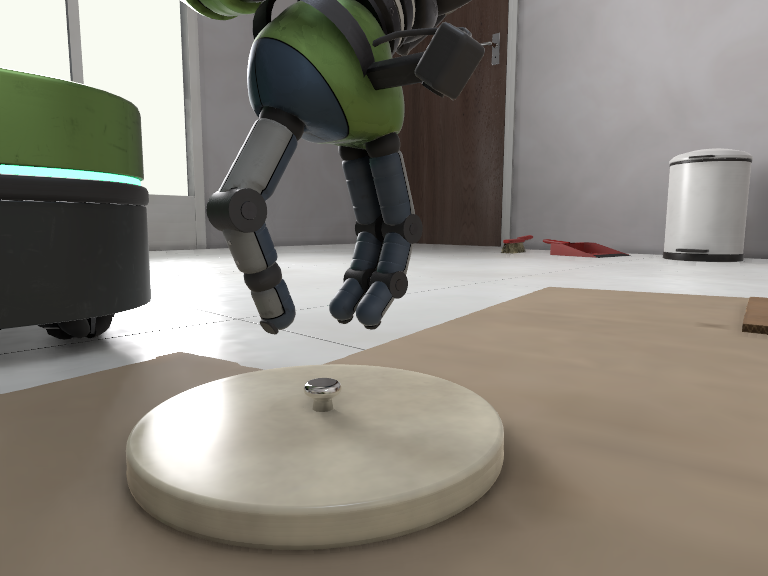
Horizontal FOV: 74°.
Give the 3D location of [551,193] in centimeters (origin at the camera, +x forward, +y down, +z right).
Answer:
(245.5, -45.4, 80.5)

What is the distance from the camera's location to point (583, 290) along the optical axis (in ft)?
3.12

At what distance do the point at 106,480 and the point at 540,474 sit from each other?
0.21m

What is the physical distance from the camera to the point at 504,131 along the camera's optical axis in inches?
102.38

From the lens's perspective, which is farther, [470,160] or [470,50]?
[470,160]

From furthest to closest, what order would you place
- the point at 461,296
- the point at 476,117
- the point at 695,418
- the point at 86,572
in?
the point at 476,117 → the point at 461,296 → the point at 695,418 → the point at 86,572

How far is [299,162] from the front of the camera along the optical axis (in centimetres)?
283.5

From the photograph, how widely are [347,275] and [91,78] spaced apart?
2.31 meters

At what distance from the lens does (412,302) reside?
0.82 m

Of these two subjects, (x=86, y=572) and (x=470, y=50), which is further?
(x=470, y=50)

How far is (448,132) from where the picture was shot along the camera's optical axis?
283.1 cm

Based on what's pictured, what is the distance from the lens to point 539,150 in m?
2.48

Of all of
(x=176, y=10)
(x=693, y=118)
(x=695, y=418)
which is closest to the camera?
(x=695, y=418)

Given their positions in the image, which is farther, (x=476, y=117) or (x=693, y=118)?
(x=476, y=117)

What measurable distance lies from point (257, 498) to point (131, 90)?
2.46 m

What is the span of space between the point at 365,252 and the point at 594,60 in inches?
93.98

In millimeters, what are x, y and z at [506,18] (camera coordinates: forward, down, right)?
(2536, -1338, 608)

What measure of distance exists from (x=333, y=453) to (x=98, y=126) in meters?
0.43

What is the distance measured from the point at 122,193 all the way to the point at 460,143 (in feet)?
8.09

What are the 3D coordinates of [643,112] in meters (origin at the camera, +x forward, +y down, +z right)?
(2.150, -0.739, 1.092)

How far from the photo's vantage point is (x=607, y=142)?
2259 mm

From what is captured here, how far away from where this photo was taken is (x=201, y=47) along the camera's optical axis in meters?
2.37

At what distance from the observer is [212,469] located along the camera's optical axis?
0.721 ft
